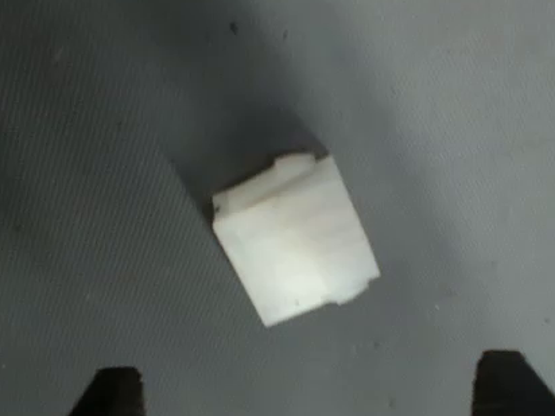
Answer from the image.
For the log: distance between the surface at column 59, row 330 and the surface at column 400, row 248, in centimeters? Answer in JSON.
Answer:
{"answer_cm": 7.0}
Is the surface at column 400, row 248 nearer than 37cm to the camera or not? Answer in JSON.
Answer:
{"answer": true}
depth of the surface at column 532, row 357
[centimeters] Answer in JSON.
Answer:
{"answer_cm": 18.1}
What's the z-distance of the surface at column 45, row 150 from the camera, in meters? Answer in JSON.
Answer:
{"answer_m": 0.145}
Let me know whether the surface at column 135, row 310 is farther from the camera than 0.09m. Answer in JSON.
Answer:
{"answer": true}
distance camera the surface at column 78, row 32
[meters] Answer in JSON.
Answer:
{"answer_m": 0.137}
